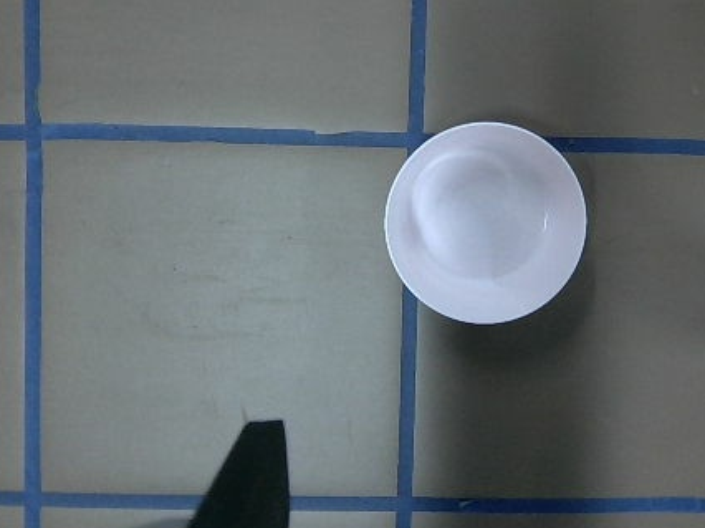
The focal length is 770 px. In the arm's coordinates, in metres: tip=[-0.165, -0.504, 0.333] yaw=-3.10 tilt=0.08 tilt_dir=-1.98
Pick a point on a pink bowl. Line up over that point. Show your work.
Pink bowl: pixel (487, 222)
Where the gripper would land: (459, 228)
Gap right in the picture ≈ 0.019 m
Gap up in the picture ≈ 0.004 m
Picture right, in the arm's axes = (cos(yaw), sin(yaw)) = (cos(-3.10), sin(-3.10)) = (-0.999, -0.042)
Picture up, in the arm's axes = (-sin(yaw), cos(yaw)) = (0.042, -0.999)
Move = gap right × picture right + gap up × picture up = 0.019 × (-0.999, -0.042) + 0.004 × (0.042, -0.999) = (-0.019, -0.005) m
New position = tip + move = (-0.165, -0.504) + (-0.019, -0.005) = (-0.184, -0.509) m
Length of the move = √((-0.019)² + (-0.005)²) = 0.01965 m
Lined up already (within 0.02 m)? 0.01965 < 0.02, so yes
